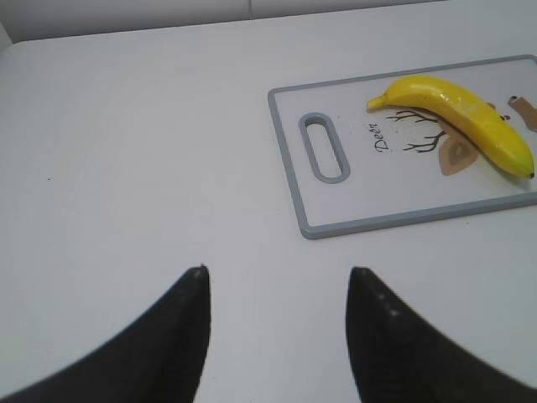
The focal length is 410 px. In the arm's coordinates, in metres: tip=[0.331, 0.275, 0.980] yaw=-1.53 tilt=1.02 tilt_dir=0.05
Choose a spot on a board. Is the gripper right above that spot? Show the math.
Board: pixel (388, 182)
Going straight down, the gripper lands: below the image
Error right in the image: about 0.115 m
Error up in the image: about 0.224 m
Image right, in the arm's axes = (cos(yaw), sin(yaw)) = (cos(-1.53), sin(-1.53)) = (0.041, -0.999)
Image up, in the arm's axes = (-sin(yaw), cos(yaw)) = (0.999, 0.041)
Move = error right * image right + error up * image up = 0.115 * (0.041, -0.999) + 0.224 * (0.999, 0.041) = (0.228, -0.106) m
Target = tip + move = (0.331, 0.275) + (0.228, -0.106) = (0.559, 0.169) m
Length of the move = sqrt(0.228^2 + (-0.106)^2) = 0.251 m
Lined up (within 0.02 m)? 0.251 >= 0.02, so no
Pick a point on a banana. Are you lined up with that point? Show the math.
Banana: pixel (437, 96)
Going straight down, the gripper lands: below the image
Error right in the image: about 0.180 m
Error up in the image: about 0.325 m
Image right, in the arm's axes = (cos(yaw), sin(yaw)) = (cos(-1.53), sin(-1.53)) = (0.041, -0.999)
Image up, in the arm's axes = (-sin(yaw), cos(yaw)) = (0.999, 0.041)
Move = error right * image right + error up * image up = 0.180 * (0.041, -0.999) + 0.325 * (0.999, 0.041) = (0.332, -0.166) m
Target = tip + move = (0.331, 0.275) + (0.332, -0.166) = (0.663, 0.109) m
Length of the move = sqrt(0.332^2 + (-0.166)^2) = 0.371 m
Lined up (within 0.02 m)? 0.371 >= 0.02, so no
